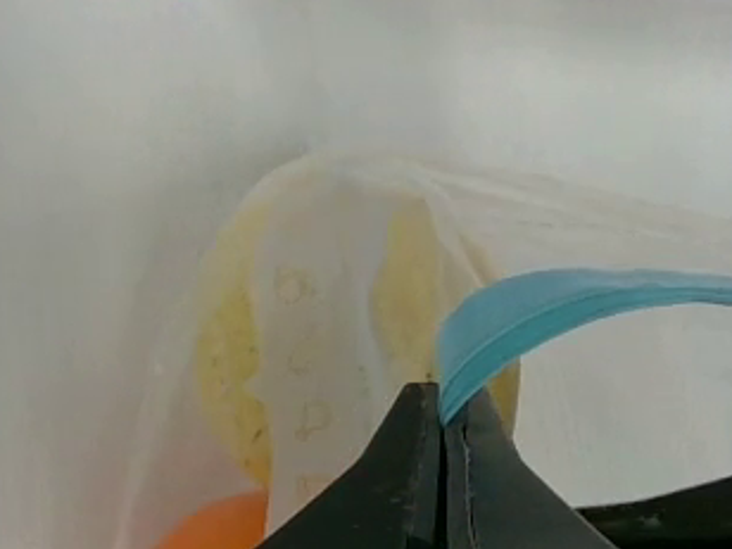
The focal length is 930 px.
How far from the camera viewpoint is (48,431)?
0.888 ft

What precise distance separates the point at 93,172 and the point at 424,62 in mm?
125

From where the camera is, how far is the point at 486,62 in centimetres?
35.1

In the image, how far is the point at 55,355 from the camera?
0.27 meters

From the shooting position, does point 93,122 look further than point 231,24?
No

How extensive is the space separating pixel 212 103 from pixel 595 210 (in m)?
0.15

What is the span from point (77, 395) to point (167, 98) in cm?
9.5

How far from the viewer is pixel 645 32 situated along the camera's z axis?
0.39 m

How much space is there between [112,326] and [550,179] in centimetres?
17.4

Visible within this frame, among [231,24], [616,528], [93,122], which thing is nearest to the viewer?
[616,528]

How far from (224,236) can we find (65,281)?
48mm

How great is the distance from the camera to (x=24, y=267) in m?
0.27

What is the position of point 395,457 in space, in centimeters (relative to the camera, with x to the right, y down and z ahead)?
(0.4, 2.1, 10.8)

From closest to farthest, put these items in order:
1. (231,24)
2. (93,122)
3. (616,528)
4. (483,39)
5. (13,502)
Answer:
(616,528), (13,502), (93,122), (231,24), (483,39)

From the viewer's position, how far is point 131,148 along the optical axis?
289 millimetres

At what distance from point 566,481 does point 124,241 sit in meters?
0.19

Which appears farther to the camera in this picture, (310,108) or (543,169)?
(543,169)

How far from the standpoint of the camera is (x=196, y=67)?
301mm

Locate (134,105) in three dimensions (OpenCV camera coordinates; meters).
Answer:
(-0.070, -0.051, 0.291)

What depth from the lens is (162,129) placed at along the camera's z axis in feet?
0.96

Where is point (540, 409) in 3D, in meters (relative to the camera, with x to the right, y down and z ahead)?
(0.066, 0.051, 0.348)

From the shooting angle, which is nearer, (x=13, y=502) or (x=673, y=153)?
(x=13, y=502)

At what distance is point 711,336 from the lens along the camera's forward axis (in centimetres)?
39.3
